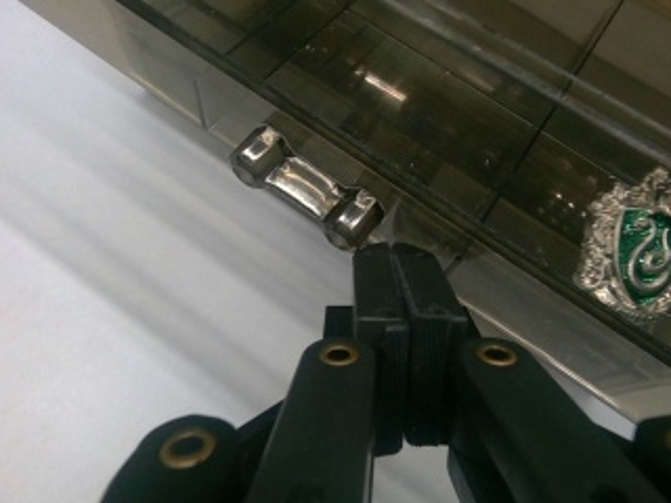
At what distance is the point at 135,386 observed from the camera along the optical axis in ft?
0.53

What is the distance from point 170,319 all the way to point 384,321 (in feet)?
0.39

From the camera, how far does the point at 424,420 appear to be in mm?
76

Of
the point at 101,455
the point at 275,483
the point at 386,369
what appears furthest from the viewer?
the point at 101,455

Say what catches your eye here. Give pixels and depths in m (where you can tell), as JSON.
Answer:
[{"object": "silver bar handle", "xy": [307, 187], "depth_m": 0.099}, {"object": "silver-and-green crest badge", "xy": [644, 246]}]

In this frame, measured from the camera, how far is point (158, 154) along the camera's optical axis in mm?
198

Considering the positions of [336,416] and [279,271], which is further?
[279,271]

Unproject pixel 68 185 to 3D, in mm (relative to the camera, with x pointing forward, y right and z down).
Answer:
(187, -109, -27)

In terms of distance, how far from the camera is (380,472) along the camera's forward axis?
16.1cm

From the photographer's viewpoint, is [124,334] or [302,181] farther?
[124,334]

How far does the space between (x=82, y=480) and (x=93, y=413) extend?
0.81 inches

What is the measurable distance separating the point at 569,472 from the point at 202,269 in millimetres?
154

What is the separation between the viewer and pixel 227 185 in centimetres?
19.6

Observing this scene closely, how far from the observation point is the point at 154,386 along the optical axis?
6.35 inches

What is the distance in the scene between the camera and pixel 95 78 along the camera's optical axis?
0.688ft

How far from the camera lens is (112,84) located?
209mm

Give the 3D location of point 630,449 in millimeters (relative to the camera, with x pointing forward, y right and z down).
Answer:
(56, 37, 25)

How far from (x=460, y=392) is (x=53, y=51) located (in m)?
0.24
